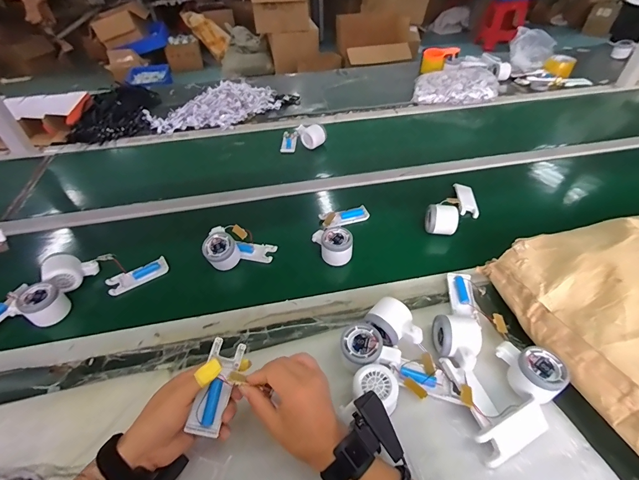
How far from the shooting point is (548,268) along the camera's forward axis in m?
0.528

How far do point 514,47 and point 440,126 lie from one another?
55.1 centimetres

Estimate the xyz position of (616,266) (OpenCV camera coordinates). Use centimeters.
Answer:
(42.5, 3.9, 48.0)

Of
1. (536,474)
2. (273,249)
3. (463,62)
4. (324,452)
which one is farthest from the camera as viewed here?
(463,62)

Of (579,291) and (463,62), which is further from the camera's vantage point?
(463,62)

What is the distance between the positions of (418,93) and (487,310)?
81.3cm

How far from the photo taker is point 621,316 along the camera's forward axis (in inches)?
17.46

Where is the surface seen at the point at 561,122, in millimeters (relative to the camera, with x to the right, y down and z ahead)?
(1007, -487, 1392)

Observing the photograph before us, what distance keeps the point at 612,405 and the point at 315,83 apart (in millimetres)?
1198

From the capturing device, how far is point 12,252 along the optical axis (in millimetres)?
714

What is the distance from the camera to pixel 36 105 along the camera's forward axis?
3.533ft

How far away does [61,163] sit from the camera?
3.023 feet

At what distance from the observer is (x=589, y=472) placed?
403 millimetres

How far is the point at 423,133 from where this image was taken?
40.13 inches

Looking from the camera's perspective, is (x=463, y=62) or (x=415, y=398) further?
(x=463, y=62)

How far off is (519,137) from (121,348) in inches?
65.47

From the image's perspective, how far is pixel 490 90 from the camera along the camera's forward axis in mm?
1070

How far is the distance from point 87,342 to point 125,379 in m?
0.103

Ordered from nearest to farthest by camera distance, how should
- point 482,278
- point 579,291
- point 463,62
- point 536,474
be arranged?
1. point 536,474
2. point 579,291
3. point 482,278
4. point 463,62

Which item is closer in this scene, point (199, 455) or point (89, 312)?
point (199, 455)

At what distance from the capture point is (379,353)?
18.10 inches

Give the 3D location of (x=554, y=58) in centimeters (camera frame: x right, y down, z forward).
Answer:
(87.7, -67.9, 125.3)

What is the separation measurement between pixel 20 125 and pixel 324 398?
1166 mm
